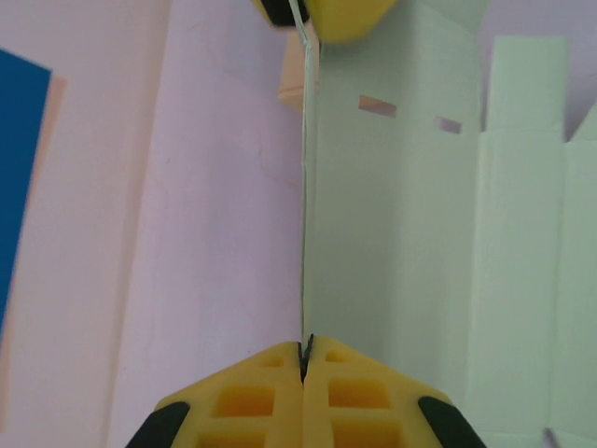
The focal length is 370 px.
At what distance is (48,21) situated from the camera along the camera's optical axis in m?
0.438

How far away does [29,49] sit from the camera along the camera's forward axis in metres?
0.421

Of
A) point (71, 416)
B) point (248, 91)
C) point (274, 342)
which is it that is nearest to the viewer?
point (274, 342)

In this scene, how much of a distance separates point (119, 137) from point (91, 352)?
279mm

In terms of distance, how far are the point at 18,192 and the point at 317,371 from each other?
0.462 m

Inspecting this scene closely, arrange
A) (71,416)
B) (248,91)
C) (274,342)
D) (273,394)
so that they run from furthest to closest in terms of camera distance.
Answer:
1. (71,416)
2. (248,91)
3. (274,342)
4. (273,394)

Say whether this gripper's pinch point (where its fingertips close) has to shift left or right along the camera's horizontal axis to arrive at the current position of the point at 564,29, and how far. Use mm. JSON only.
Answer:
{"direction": "right", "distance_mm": 156}

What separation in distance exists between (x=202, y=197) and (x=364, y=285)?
1.070ft

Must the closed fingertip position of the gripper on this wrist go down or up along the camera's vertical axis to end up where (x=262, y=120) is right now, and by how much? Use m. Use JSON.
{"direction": "up", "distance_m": 0.139}

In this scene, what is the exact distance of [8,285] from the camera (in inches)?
15.47

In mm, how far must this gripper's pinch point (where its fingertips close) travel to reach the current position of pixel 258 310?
246

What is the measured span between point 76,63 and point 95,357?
1.213ft

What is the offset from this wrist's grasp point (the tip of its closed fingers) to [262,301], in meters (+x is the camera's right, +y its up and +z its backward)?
(-0.034, -0.035, -0.238)

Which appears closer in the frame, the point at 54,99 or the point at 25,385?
the point at 25,385

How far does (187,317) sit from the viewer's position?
1.302ft

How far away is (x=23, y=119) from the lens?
41.2 cm

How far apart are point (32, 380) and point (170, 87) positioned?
396 mm

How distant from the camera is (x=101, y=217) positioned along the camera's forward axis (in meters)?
0.469

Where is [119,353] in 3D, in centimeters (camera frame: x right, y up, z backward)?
(-23.2, -16.8, -47.1)

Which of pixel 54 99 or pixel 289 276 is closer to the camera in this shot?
pixel 289 276

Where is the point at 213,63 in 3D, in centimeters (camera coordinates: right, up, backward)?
(-10.6, 19.6, -44.9)

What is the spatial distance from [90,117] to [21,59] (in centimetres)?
8.8

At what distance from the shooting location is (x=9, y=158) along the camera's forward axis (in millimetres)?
401

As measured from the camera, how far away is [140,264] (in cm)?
47.5

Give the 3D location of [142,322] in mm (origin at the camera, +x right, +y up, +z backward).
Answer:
(-193, -122, -450)

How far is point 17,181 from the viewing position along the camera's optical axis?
1.326ft

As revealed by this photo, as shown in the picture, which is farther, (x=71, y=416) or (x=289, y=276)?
(x=71, y=416)
